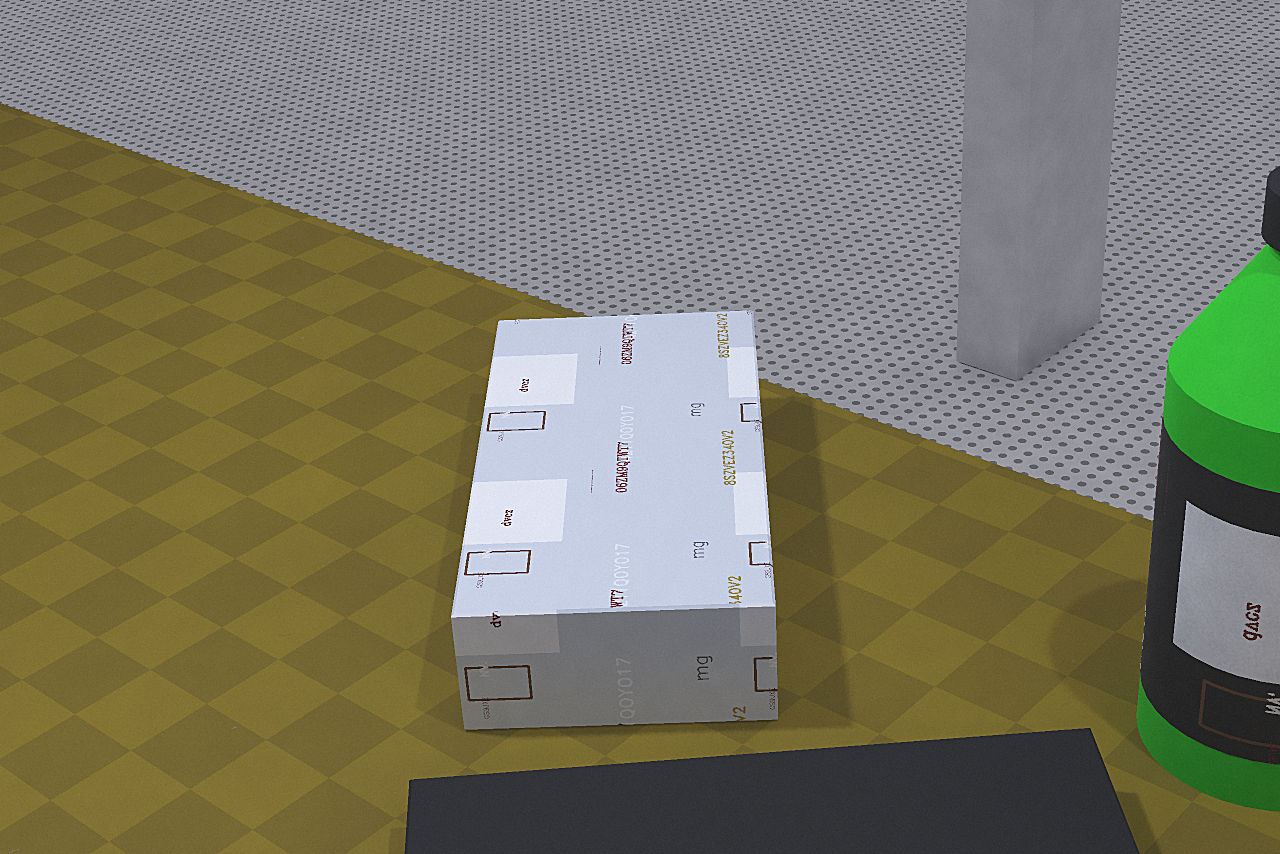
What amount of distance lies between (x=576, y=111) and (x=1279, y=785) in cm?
278.4

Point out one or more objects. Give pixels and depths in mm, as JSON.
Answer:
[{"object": "box", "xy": [618, 528], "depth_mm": 572}]

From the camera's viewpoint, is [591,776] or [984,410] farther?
[984,410]

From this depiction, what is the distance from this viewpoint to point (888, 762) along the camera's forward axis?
0.51m

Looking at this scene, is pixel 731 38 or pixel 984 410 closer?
pixel 984 410

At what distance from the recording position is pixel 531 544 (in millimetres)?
567

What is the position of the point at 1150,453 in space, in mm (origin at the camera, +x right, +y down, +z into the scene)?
(560, 29, 2246)

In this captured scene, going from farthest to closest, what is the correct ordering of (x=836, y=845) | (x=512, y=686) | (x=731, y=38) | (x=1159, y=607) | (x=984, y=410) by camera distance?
(x=731, y=38) > (x=984, y=410) > (x=512, y=686) > (x=1159, y=607) > (x=836, y=845)

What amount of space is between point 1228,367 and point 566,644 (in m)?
0.18

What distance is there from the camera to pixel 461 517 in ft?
2.15

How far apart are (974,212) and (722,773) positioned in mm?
1890

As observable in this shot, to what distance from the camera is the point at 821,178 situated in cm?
294.3

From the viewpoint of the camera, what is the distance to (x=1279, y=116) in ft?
10.03

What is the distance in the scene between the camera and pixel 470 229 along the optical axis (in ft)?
9.36

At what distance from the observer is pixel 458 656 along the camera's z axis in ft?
1.79

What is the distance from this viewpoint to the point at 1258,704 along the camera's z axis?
50.0 centimetres

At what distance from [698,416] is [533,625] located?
11.0cm

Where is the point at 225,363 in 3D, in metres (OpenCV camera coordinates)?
(-0.153, -0.023, 0.754)
